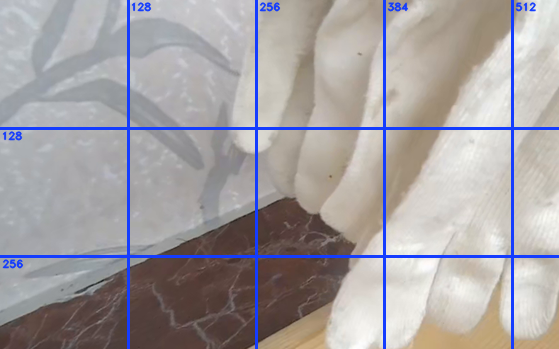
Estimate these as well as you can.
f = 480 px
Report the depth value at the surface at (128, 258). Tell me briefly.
Looks like 0.478 meters.
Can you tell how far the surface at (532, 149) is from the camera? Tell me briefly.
Estimated at 0.153 meters.
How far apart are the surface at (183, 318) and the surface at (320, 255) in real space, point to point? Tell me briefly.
roughly 0.128 meters
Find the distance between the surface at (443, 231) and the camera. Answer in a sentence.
The camera is 0.161 meters from the surface at (443, 231).
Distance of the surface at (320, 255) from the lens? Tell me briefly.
Close to 0.447 meters.
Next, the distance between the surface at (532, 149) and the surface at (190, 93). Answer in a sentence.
They're about 0.356 meters apart.
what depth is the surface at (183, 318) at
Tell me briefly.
0.409 meters.
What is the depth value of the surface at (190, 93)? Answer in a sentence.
Its depth is about 0.466 meters.
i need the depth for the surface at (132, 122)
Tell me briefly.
0.451 meters from the camera.
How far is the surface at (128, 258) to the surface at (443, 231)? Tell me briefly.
0.374 meters or so.
